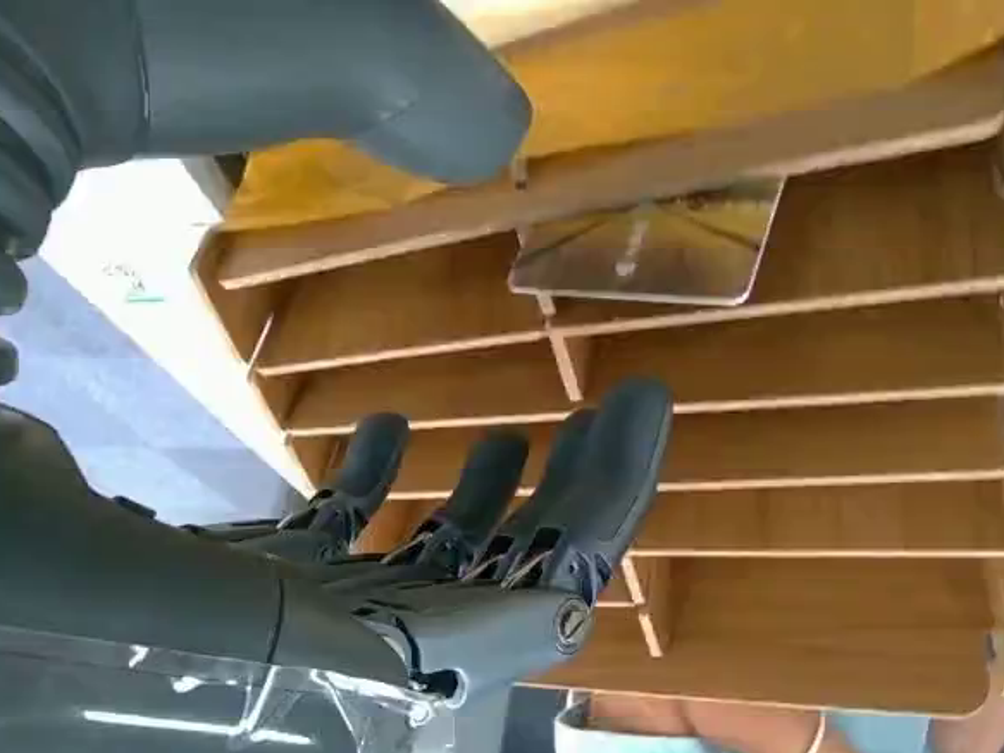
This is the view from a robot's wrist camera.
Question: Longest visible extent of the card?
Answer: Approx. 57 millimetres

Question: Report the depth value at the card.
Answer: Approx. 165 millimetres

